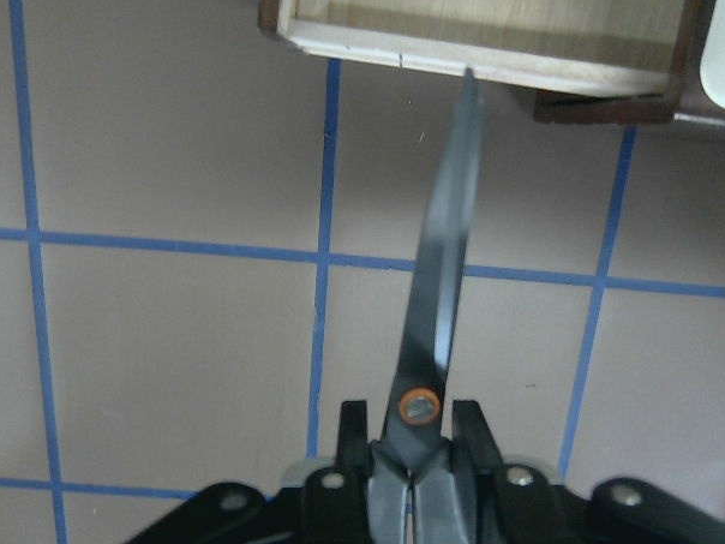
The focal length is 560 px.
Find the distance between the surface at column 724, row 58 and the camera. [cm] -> 26.7
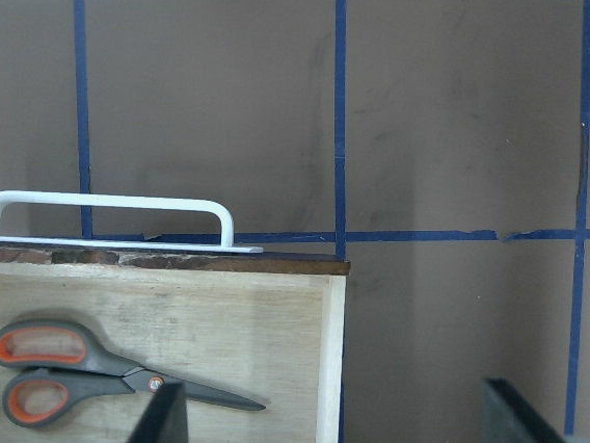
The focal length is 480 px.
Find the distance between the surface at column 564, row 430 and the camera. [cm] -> 50.2
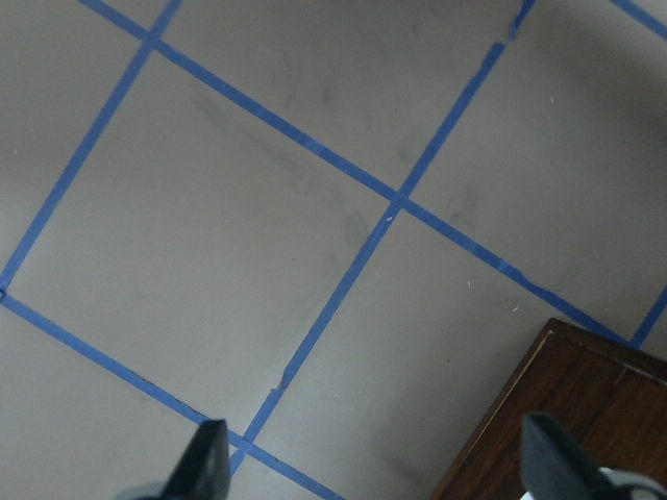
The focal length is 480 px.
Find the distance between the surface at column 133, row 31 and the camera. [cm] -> 39.0
